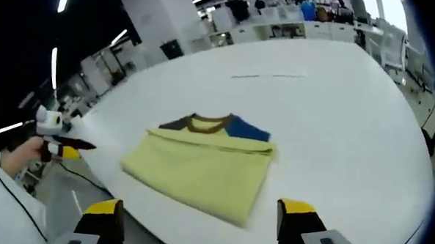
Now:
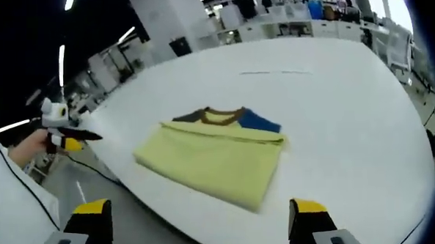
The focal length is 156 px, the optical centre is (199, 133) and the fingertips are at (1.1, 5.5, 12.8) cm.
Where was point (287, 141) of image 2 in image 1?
[277, 151]
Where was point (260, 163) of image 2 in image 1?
[248, 175]
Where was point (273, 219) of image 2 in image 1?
[260, 234]
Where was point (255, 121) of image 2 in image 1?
[243, 129]
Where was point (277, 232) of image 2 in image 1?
out of view
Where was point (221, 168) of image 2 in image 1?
[206, 179]
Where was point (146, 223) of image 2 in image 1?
[135, 236]
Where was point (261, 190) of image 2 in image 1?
[248, 203]
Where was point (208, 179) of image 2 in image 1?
[194, 191]
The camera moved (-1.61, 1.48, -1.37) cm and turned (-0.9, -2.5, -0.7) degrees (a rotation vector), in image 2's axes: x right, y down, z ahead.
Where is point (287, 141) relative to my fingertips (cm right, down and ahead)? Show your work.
In image 1: (277, 151)
Lens distortion: too large to triangulate
Depth by eye ~ 27.4 cm
Right of the camera ~ 17.4 cm
Down from the camera ~ 1.6 cm
Offset = (right, down, depth) - fingertips = (17.4, 1.6, 27.4) - (1.1, 5.5, 12.8) = (16.3, -3.9, 14.6) cm
Would closing now pinch that exact spot? no
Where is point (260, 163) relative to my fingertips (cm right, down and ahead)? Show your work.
In image 1: (248, 175)
Lens distortion: small
Without the rotation = (248, 175) rotated by (0.9, 2.5, 0.7) degrees = (255, 174)
Shift in y = 174 - 163 = 11 px
Pixels from centre = 174 - 133 = 41 px
Depth = (focal length * move down - pixels from centre * move ahead) / shift = (156 * 1.48 - 41 * (-1.37)) / 11 = (230.88 - (-56.17)) / 11 = 287.05 / 11 = 26.1 cm
Right of the camera ~ 10.9 cm
Down from the camera ~ 5.4 cm
Offset = (right, down, depth) - fingertips = (10.9, 5.4, 26.1) - (1.1, 5.5, 12.8) = (9.8, -0.1, 13.3) cm
Would closing now pinch that exact spot? no
